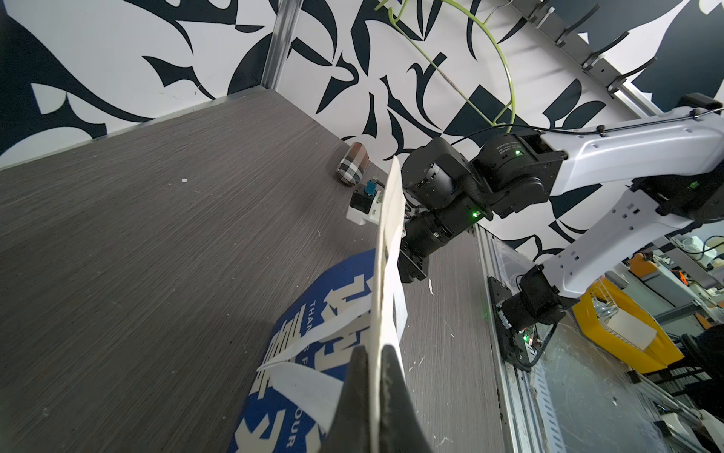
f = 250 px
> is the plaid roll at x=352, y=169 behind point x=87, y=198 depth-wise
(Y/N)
Y.
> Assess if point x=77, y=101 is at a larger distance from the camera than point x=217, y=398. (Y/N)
Y.
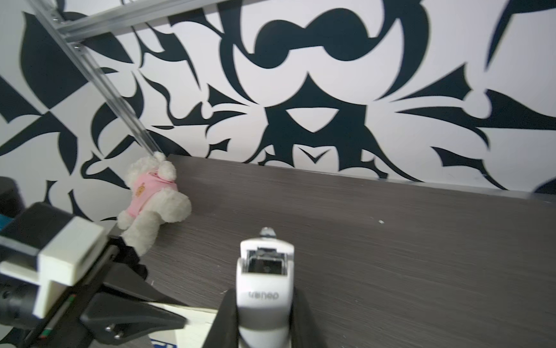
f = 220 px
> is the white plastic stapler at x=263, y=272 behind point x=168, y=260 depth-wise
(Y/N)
N.
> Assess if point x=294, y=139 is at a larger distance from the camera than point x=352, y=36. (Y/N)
Y.
